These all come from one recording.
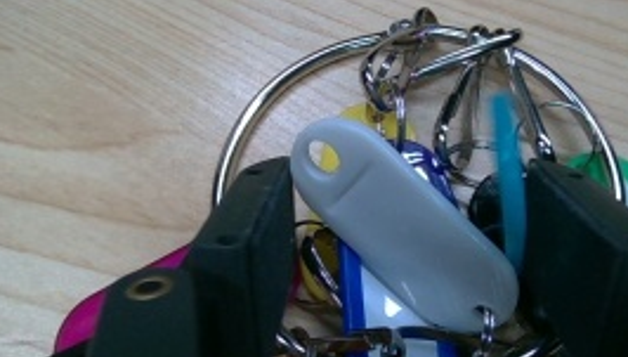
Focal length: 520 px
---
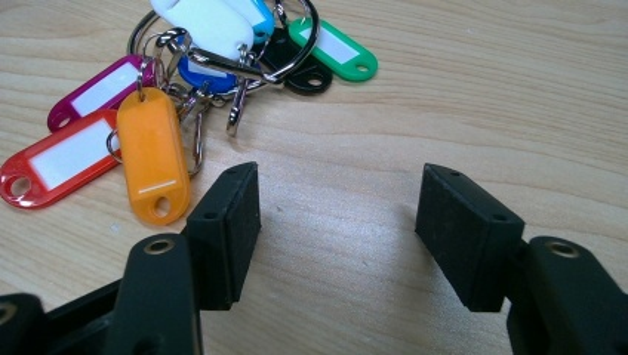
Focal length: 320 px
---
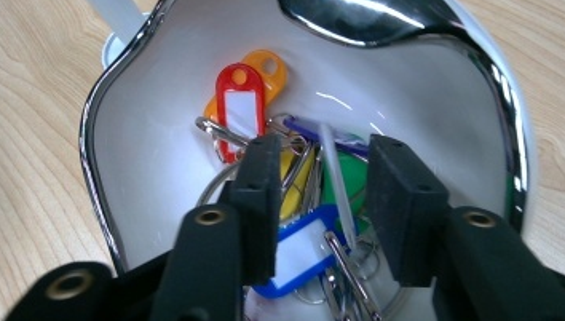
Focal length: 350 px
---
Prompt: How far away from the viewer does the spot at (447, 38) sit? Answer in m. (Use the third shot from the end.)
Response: Estimated at 0.129 m.

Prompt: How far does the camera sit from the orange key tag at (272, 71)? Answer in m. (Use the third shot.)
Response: Somewhere near 0.147 m.

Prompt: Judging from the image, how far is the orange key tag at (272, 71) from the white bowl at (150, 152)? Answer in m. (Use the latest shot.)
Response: I'd say 0.059 m.

